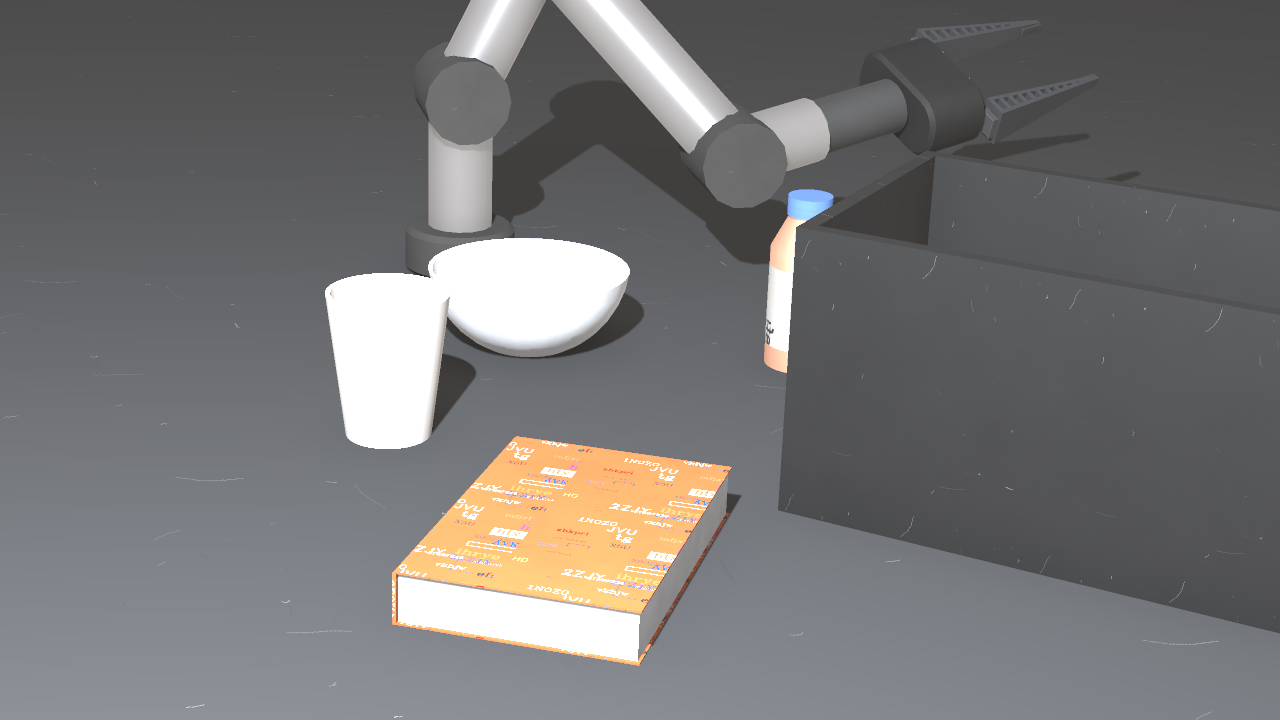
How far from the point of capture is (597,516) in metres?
1.138

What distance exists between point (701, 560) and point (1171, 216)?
35.7 centimetres

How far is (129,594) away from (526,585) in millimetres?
211

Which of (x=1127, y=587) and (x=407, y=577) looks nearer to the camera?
(x=407, y=577)

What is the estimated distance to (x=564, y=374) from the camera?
1420 mm

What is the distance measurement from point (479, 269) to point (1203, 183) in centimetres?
76.4

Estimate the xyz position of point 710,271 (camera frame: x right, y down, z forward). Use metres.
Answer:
(0.054, -0.068, 1.640)

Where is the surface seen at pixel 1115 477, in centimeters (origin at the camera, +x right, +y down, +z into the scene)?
(25.0, 6.2, 112.1)

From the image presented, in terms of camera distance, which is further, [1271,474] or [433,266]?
[433,266]

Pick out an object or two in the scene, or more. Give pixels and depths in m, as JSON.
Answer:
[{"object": "bowl", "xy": [530, 279], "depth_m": 1.520}]

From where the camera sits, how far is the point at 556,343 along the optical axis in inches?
56.14

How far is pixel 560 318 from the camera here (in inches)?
55.36

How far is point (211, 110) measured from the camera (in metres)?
2.057

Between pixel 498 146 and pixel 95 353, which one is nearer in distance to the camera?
pixel 95 353

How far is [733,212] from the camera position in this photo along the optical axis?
1.794 m

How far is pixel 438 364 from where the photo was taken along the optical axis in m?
1.290

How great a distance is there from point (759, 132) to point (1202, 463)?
1.678 feet

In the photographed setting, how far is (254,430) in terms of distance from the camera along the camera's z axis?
1309 millimetres
